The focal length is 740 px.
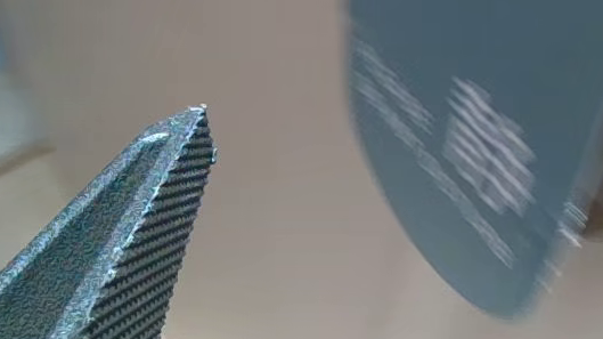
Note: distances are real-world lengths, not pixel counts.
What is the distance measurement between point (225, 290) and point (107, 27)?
0.797 ft

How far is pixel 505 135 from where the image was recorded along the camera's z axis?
0.525 ft

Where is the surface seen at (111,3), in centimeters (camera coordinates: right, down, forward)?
(-14.1, -12.5, 59.3)

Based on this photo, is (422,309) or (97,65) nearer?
(422,309)

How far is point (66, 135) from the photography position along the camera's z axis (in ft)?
3.454

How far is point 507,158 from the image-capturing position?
16.3 centimetres

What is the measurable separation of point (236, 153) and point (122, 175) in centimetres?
37.8

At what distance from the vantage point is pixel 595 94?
0.131 metres

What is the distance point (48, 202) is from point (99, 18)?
2.386 ft

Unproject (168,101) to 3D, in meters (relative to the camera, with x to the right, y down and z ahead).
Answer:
(-0.096, -0.051, 0.572)

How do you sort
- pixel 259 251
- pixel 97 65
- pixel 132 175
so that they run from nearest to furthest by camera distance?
pixel 132 175 < pixel 259 251 < pixel 97 65

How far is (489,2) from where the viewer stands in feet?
0.482

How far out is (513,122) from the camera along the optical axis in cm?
15.6

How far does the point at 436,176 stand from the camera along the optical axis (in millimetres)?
195

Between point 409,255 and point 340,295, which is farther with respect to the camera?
point 340,295

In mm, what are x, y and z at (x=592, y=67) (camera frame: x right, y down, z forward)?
(53, -19, 129)

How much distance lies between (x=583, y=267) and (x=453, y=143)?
8.6 centimetres

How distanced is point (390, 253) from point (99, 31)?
1.322 ft

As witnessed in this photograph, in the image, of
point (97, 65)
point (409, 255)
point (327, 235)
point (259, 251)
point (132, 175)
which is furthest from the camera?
point (97, 65)

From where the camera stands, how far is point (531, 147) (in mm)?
154

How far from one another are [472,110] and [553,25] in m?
0.037

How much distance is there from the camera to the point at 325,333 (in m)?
0.498
